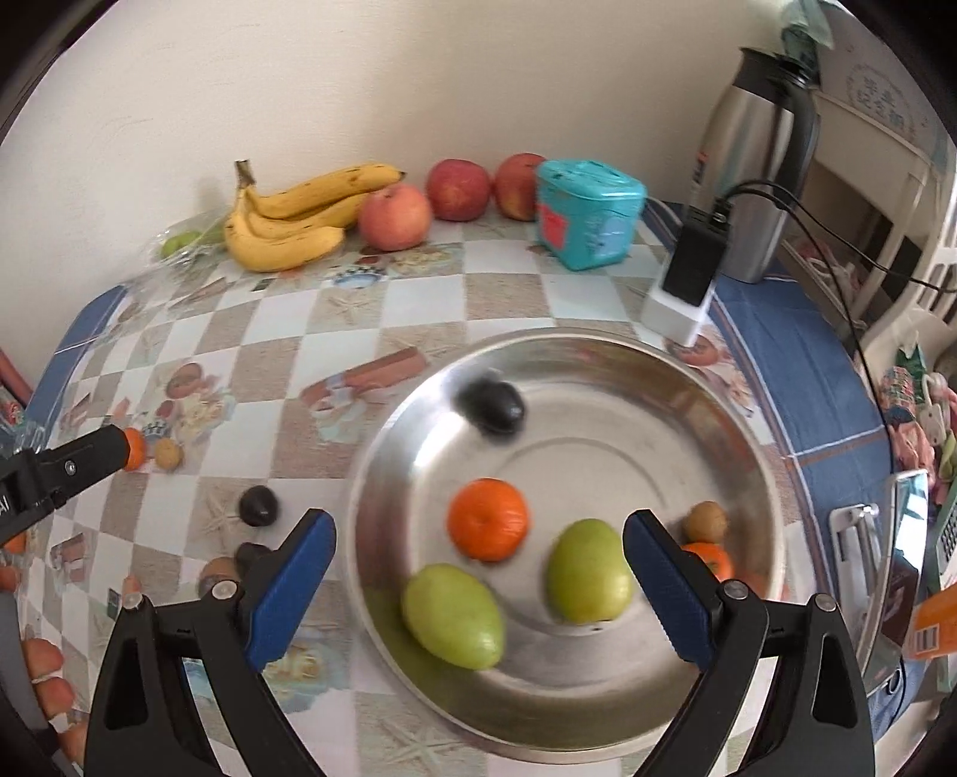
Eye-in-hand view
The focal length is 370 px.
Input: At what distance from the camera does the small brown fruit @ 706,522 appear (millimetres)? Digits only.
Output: 159
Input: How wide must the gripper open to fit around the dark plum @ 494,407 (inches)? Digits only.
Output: 1.6
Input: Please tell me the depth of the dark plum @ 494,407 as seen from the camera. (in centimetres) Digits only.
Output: 20.9
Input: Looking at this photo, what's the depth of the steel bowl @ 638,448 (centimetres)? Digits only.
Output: 20.8
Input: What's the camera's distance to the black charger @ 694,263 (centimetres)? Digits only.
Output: 21.2
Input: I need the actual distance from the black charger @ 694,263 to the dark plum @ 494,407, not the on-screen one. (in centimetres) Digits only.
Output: 17.7
